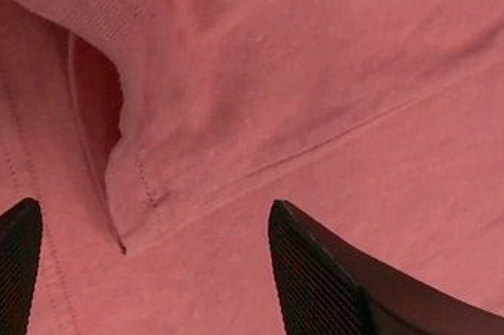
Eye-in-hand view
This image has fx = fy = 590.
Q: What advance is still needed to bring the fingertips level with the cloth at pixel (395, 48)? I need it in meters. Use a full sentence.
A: The remaining forward travel before the fingers are even with the cloth at pixel (395, 48) is 0.08 m.
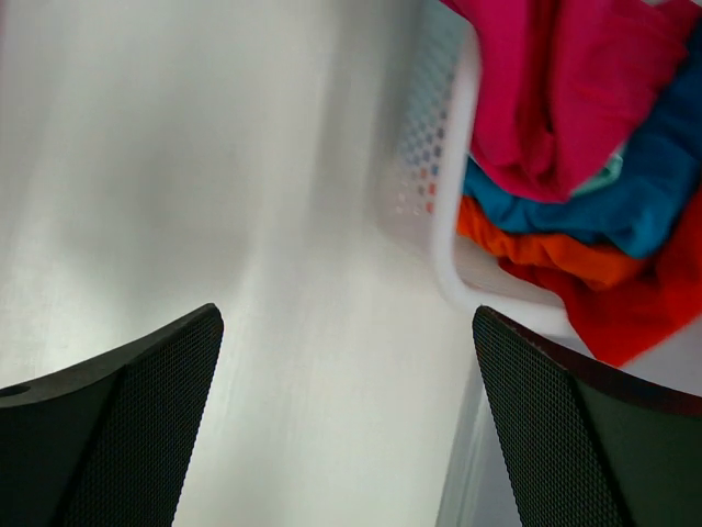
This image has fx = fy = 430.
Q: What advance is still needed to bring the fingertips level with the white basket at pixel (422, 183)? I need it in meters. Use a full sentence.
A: The remaining forward travel before the fingers are even with the white basket at pixel (422, 183) is 0.11 m.
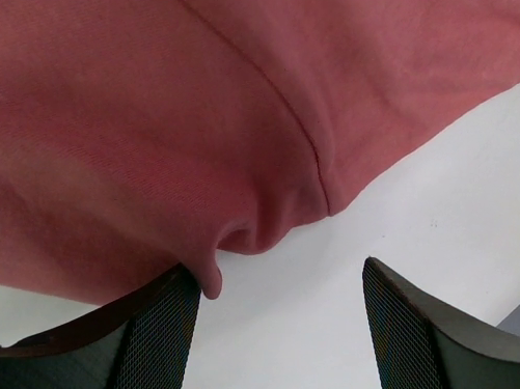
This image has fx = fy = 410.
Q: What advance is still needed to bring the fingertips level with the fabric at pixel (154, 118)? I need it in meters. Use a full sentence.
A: The remaining forward travel before the fingers are even with the fabric at pixel (154, 118) is 0.01 m.
